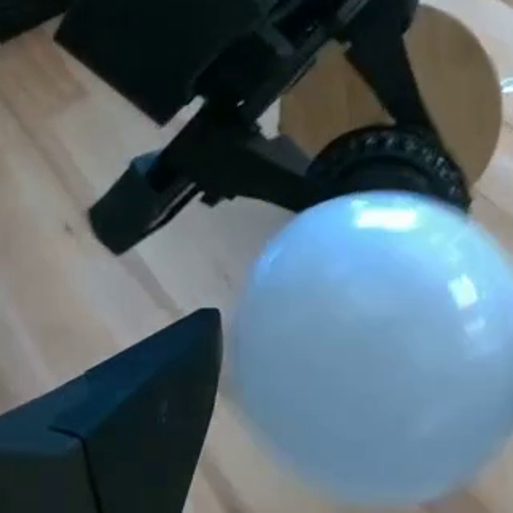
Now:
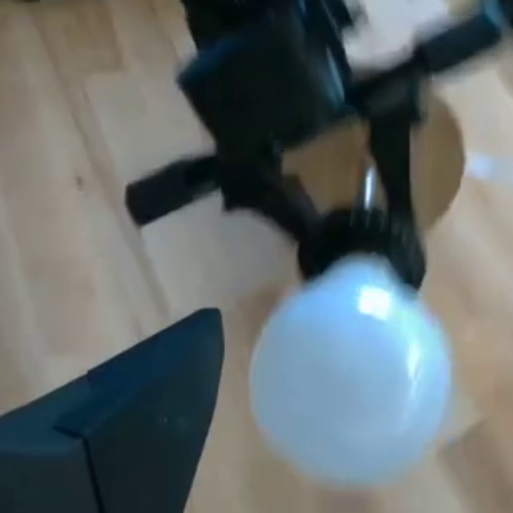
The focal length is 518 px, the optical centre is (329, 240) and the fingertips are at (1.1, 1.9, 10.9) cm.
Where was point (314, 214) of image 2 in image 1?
[307, 162]
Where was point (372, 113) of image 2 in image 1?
[345, 22]
